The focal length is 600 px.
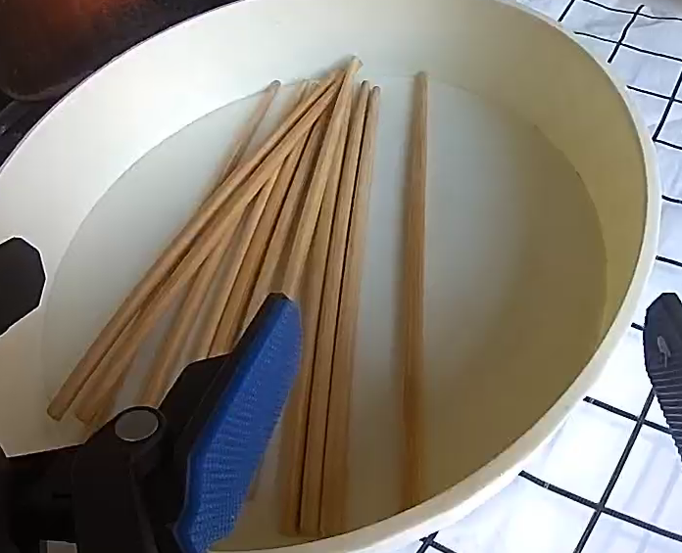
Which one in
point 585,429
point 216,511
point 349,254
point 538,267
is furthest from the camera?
point 349,254

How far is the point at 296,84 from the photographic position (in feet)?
1.119

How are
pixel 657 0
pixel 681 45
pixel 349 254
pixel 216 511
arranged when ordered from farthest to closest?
pixel 657 0 → pixel 681 45 → pixel 349 254 → pixel 216 511

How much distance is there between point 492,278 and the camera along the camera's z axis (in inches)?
9.19

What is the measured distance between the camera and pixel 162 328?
0.255m

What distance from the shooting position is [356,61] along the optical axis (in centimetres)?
32.6

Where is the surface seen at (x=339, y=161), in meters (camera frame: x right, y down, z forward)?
(-0.001, -0.055, 0.291)

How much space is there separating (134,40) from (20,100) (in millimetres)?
96

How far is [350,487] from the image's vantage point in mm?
197

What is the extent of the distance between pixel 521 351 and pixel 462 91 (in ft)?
0.511

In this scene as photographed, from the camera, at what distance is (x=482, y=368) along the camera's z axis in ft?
0.693

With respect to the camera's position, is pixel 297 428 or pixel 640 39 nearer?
pixel 297 428

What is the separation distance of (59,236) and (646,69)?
35.7 cm

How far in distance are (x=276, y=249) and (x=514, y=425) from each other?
127 millimetres

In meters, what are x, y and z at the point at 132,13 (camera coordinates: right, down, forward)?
(-0.128, -0.145, 0.314)

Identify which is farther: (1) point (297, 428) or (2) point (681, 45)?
(2) point (681, 45)

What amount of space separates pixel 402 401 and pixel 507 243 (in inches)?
3.18

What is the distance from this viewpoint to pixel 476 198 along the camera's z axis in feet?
0.853

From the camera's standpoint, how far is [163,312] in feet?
0.851

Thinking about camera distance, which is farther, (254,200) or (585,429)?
(254,200)

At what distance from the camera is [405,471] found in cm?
19.6

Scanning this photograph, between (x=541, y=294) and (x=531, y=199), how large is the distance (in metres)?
0.051

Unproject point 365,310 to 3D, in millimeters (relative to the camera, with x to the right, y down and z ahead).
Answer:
(9, 14, 239)
